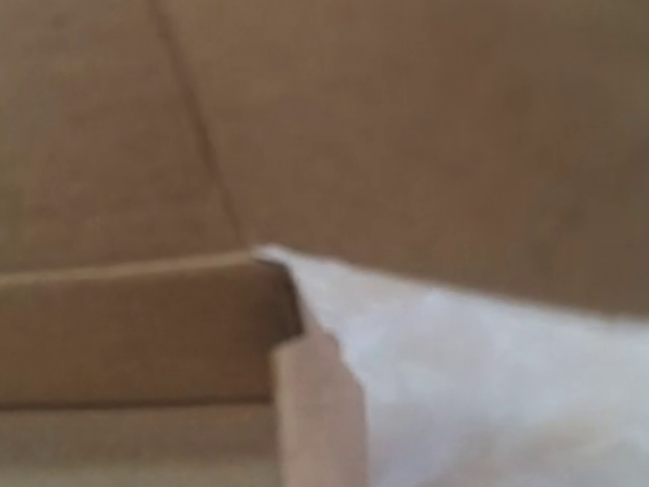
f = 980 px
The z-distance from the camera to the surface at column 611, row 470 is 164 mm.
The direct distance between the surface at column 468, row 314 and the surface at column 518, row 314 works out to 9 mm.
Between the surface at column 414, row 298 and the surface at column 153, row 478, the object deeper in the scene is the surface at column 414, row 298.
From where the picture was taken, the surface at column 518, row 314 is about 176 mm away.
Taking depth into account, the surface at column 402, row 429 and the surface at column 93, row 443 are 53 mm apart.
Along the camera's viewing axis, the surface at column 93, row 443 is 159 mm out.
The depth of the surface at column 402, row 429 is 170 mm.
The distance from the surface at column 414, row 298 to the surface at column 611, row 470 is 46 mm.
